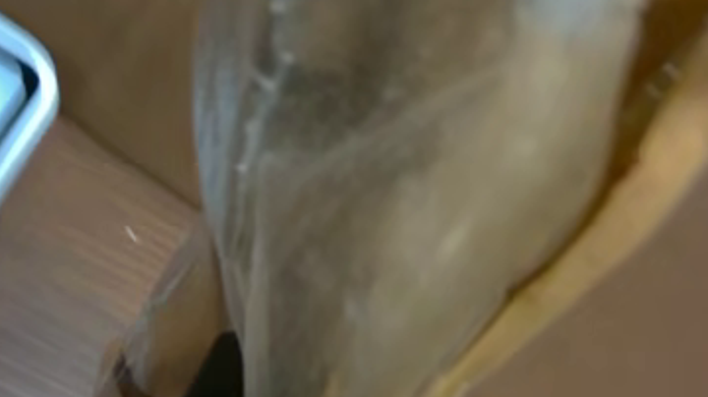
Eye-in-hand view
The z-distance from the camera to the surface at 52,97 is 26 centimeters.
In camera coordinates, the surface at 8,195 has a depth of 32 centimeters.
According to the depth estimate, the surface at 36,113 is 26 centimeters from the camera.
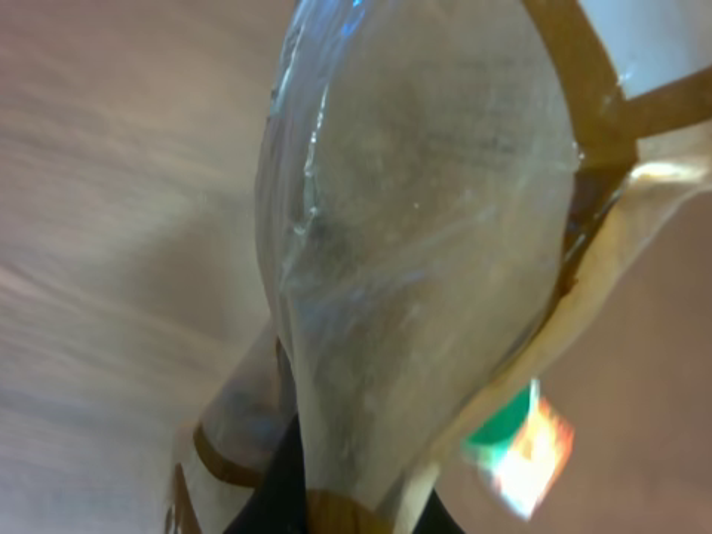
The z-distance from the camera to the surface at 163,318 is 32 centimeters.
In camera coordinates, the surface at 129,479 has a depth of 31 centimeters.
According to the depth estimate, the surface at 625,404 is 45 centimeters from the camera.
